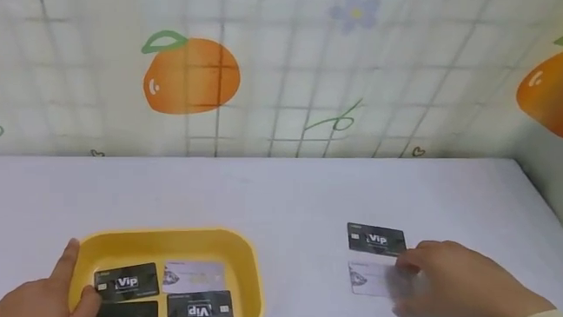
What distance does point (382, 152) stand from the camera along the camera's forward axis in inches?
33.92

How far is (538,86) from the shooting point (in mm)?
762

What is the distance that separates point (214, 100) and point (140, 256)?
0.975ft

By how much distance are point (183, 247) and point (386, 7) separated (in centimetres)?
46.0

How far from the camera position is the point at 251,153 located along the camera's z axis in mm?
811

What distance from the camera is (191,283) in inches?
22.95

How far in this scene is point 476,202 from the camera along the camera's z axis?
76.6 cm

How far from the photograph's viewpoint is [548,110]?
784 mm

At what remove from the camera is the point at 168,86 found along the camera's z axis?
654 mm

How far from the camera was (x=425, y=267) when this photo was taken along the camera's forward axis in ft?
1.858

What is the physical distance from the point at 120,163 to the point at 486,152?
0.691 meters

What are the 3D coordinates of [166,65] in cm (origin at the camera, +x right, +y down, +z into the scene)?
(-17.1, -15.4, 62.2)

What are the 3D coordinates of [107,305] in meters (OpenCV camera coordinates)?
(-0.228, 0.215, 0.543)

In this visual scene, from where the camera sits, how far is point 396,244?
0.687 metres

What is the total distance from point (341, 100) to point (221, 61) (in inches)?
8.52

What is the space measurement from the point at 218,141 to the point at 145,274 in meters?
0.303

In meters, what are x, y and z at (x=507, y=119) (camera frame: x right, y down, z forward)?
(0.389, -0.076, 0.827)
